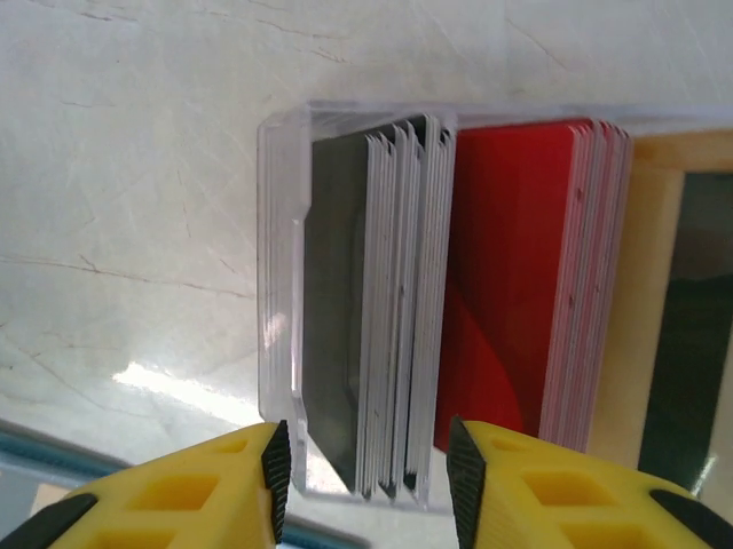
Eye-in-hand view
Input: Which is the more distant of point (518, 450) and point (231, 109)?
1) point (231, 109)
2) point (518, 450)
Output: 1
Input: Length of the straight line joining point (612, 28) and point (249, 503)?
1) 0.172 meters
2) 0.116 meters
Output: 1
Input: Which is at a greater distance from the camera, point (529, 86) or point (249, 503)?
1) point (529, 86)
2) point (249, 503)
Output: 1
